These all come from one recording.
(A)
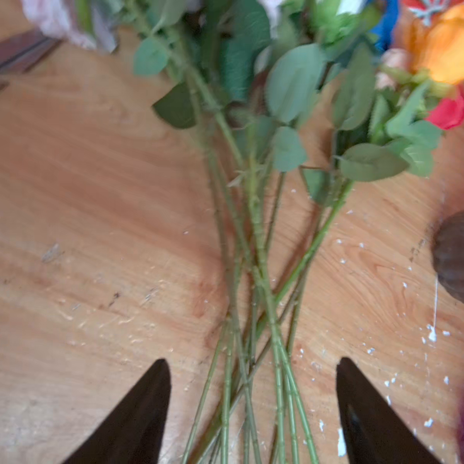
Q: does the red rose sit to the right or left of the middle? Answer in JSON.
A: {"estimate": "right"}
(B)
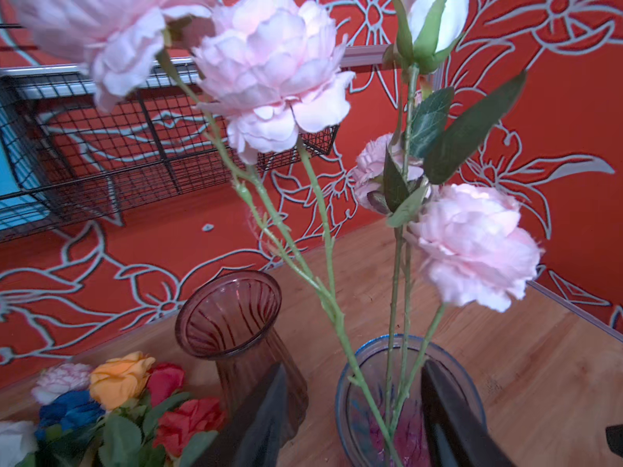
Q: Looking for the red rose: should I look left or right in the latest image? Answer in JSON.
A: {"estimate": "left"}
